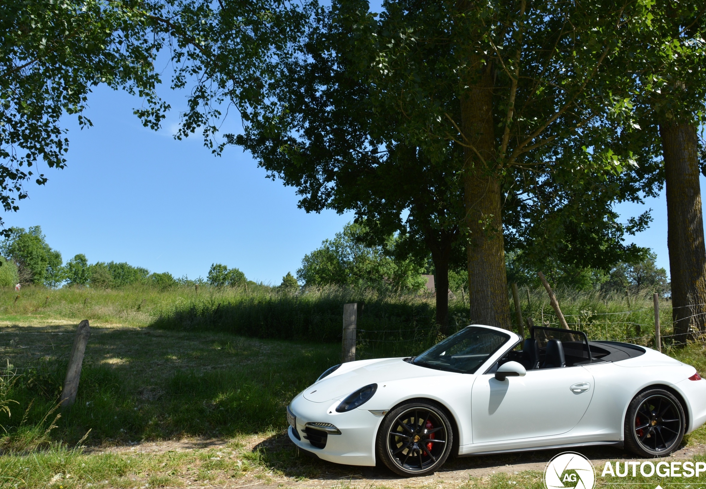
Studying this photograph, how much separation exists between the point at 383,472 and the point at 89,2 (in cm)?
825

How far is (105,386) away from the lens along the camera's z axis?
731 cm

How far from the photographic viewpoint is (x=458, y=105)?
11054mm

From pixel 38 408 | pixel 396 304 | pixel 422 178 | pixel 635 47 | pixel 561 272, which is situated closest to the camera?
pixel 38 408

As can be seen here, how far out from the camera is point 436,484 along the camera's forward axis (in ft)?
14.6

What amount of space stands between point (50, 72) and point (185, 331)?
9.99 meters

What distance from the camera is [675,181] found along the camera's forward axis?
34.7 feet

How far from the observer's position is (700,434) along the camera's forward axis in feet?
19.5

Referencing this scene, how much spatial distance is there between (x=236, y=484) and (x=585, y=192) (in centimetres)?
689

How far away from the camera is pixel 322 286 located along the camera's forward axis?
19138 millimetres

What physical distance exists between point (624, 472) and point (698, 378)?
1.72 metres

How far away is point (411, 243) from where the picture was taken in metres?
15.5

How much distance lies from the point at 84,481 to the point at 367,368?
300 cm

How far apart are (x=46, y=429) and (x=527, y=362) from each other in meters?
5.76

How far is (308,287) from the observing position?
18.9m

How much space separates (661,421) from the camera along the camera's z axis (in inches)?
207

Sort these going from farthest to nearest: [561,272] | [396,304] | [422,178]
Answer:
[396,304], [422,178], [561,272]

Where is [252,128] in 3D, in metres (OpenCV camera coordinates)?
(-2.20, -2.56, 10.81)

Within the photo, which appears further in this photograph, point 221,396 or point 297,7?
point 297,7

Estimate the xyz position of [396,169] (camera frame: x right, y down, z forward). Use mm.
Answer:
(1076, -1845, 12127)

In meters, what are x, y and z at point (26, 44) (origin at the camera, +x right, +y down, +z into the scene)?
(-5.12, -3.14, 7.73)

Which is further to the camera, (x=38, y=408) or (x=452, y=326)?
(x=452, y=326)

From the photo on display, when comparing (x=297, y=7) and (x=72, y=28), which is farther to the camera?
(x=297, y=7)
